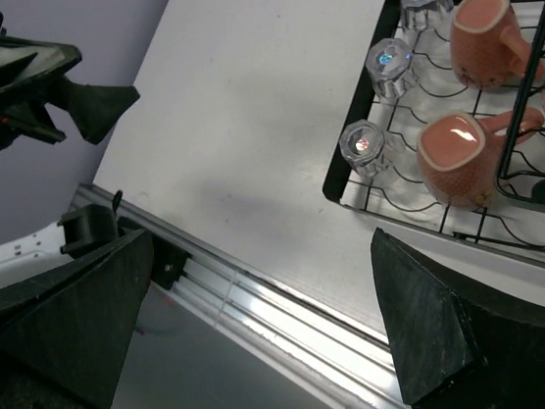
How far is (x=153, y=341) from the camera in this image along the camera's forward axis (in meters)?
0.627

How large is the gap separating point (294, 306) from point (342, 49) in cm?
37.4

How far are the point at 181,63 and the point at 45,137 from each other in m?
0.457

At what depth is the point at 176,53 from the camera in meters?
0.784

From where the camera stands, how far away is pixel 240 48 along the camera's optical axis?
68.4 cm

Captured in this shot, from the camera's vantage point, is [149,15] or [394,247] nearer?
[394,247]

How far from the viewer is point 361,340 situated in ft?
1.483

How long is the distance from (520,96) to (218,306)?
18.91 inches

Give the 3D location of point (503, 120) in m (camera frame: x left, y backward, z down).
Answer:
(-0.195, -0.320, -0.071)

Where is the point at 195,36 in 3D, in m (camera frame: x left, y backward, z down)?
(0.155, -0.764, -0.337)

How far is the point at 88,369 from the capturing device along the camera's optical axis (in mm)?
102

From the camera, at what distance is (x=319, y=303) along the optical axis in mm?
491

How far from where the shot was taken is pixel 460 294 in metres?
0.085

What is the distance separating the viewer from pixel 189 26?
78.3cm

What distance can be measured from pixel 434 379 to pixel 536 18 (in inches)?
18.49

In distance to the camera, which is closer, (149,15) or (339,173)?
(339,173)

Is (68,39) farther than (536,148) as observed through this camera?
Yes
